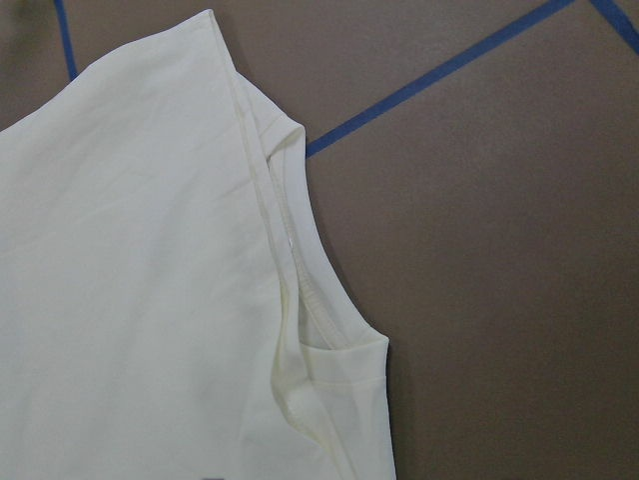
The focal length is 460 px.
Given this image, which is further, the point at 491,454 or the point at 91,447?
the point at 91,447

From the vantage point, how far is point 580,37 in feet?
0.95

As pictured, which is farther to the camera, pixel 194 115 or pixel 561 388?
pixel 194 115

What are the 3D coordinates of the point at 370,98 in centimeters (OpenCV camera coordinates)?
(3.6, -10.1, 33.2)

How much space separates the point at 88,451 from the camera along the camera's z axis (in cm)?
33.6

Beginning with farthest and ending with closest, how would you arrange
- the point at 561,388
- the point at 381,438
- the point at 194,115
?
the point at 194,115 → the point at 381,438 → the point at 561,388

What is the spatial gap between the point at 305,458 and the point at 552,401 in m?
0.14

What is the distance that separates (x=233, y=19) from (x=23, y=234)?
27.3 cm

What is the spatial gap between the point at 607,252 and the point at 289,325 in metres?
0.19

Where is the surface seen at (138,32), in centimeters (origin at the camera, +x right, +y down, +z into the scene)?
(-17.8, -20.0, 44.9)

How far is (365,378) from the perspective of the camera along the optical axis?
277 mm

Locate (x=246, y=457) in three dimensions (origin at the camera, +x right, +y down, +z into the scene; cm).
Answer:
(-4.7, 13.8, 29.2)

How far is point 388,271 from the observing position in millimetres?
294

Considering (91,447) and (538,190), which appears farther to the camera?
(91,447)

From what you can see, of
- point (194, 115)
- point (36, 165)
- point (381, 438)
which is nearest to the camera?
point (381, 438)

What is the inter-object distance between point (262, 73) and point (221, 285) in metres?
0.18

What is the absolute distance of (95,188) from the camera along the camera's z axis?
0.41 meters

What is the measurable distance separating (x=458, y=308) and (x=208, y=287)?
0.18m

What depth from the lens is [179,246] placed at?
14.02 inches

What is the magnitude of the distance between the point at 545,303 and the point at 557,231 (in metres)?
0.04

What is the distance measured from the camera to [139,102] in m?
0.42

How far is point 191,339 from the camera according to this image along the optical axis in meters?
0.33

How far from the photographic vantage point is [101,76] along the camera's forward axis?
44.8cm
